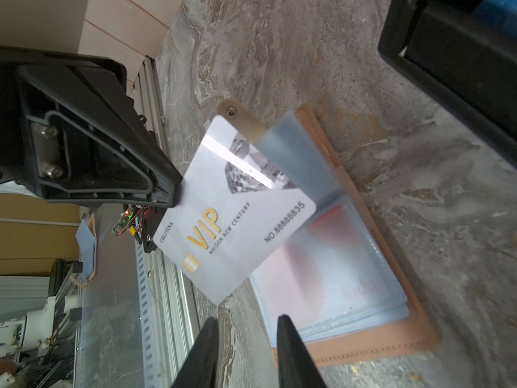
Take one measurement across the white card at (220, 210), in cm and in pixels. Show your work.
Real size ≈ 5.1 cm
Edges: (184, 176), (267, 256)
Apparent size = √((267 - 184)² + (256 - 176)²) = 115 px
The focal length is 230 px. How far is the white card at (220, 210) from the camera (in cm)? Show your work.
Distance = focal length × real size / apparent size = 230 × 5.1 / 115 = 10.2 cm
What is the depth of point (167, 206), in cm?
10.9
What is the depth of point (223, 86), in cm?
26.9
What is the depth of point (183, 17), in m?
0.383
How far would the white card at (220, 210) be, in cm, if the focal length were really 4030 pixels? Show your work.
Distance = focal length × real size / apparent size = 4030 × 5.1 / 115 = 178.7 cm
